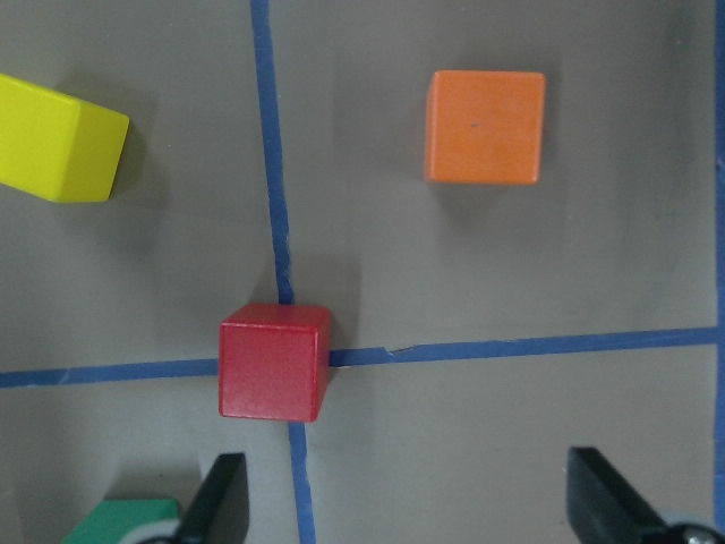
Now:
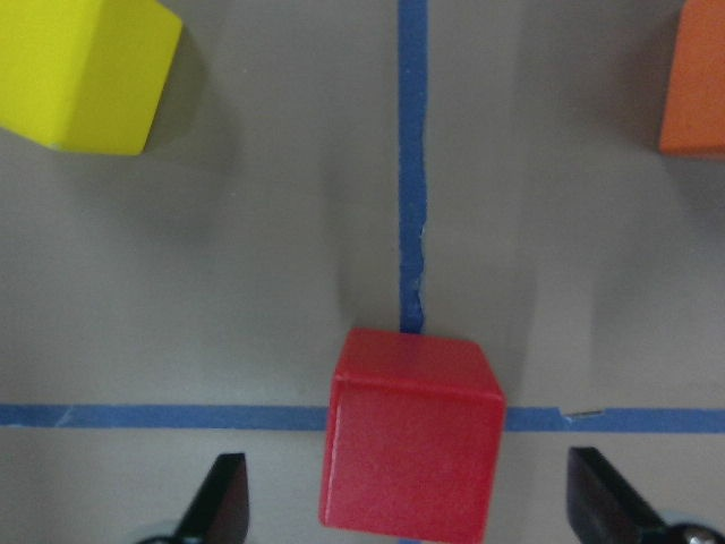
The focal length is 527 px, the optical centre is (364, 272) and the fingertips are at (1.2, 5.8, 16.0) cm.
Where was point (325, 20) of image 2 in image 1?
[216, 114]
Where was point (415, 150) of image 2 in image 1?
[277, 188]
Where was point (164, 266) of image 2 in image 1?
[126, 272]
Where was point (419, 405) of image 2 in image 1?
[271, 337]
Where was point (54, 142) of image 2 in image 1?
[54, 197]
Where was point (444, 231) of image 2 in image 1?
[300, 238]
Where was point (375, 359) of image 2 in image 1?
[251, 315]
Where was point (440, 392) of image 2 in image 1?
[282, 328]
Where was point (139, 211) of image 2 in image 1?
[108, 237]
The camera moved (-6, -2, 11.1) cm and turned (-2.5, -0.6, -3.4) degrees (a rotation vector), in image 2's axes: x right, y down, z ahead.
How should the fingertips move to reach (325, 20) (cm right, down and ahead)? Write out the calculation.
Match in image 1: (216, 114)
Lens distortion: small
Without the rotation = (216, 114) rotated by (2.5, 0.6, 3.4) degrees = (230, 81)
Disparity in x = 230 - 325 = -95 px
Pixels from centre = 230 - 364 = -134 px
Depth = (focal length * move right - pixels from centre * move ahead) / disparity = (527 * (-6) - (-134) * 11.1) / (-95) = (-3162 - (-1487.4)) / (-95) = -1674.6 / (-95) = 17.6 cm
Right of the camera = (x - centre x) * depth / focal length = (325 - 364) * 17.6 / 527 = -1.3 cm
Down from the camera = (y - centre y) * depth / focal length = (20 - 272) * 17.6 / 527 = -8.4 cm
Offset = (right, down, depth) - fingertips = (-1.3, -8.4, 17.6) - (1.2, 5.8, 16.0) = (-2.5, -14.2, 1.6) cm
Between the fingers? no
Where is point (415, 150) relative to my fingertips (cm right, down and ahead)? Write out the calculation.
Match in image 1: (277, 188)
Lens distortion: small
Without the rotation = (277, 188) rotated by (2.5, 0.6, 3.4) degrees = (288, 160)
Disparity in x = 288 - 415 = -127 px
Pixels from centre = 288 - 364 = -76 px
Depth = (focal length * move right - pixels from centre * move ahead) / disparity = (527 * (-6) - (-76) * 11.1) / (-127) = (-3162 - (-843.6)) / (-127) = -2318.4 / (-127) = 18.3 cm
Right of the camera = (x - centre x) * depth / focal length = (415 - 364) * 18.3 / 527 = 1.8 cm
Down from the camera = (y - centre y) * depth / focal length = (150 - 272) * 18.3 / 527 = -4.2 cm
Offset = (right, down, depth) - fingertips = (1.8, -4.2, 18.3) - (1.2, 5.8, 16.0) = (0.6, -10.0, 2.3) cm
Between the fingers? no
